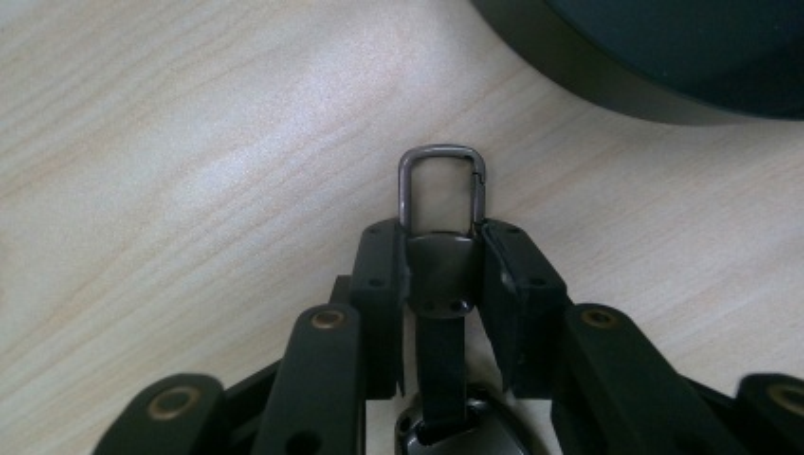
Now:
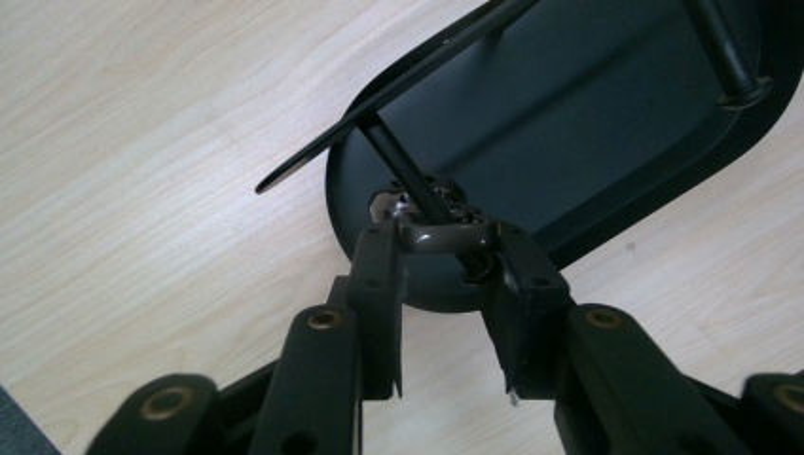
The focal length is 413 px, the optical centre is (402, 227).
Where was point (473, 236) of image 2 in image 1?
moved
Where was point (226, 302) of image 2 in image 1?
[108, 116]
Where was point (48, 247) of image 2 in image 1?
out of view
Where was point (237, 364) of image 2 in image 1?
[143, 285]
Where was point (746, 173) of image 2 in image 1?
out of view
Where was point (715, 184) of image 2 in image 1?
out of view
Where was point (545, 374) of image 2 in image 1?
on the gripper
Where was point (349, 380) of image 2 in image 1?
on the gripper
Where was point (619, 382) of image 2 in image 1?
on the gripper
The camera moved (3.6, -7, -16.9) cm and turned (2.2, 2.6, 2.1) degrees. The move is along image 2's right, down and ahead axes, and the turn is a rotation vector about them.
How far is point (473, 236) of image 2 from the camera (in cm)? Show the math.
In image 1: it moved, so can't triangulate
Depth by eye ≈ 10.5 cm
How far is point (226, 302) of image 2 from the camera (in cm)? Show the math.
In image 1: (108, 116)
Lens distortion: small
With the camera's turn undone = (108, 116) rotated by (-2.2, -2.6, -2.1) degrees = (78, 141)
Disparity in y = 141 - 302 = -161 px
Pixels from centre = 141 - 227 = -86 px
Depth = (focal length · move down - pixels from centre · move ahead) / disparity = (413 · (-7) - (-86) · (-16.9)) / (-161) = (-2891 - 1453.4) / (-161) = -4344.4 / (-161) = 27.0 cm
